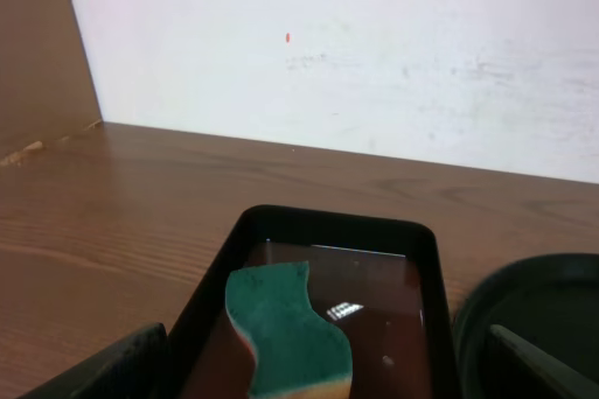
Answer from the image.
Which side of the fingers is the green sponge near (297, 344) on, and how far over (mm)? Use signs: + is left.
Answer: +19
Would moving the gripper 70mm in its pointing direction leave it still before the green sponge near (297, 344)? (yes/no)
Answer: Yes.
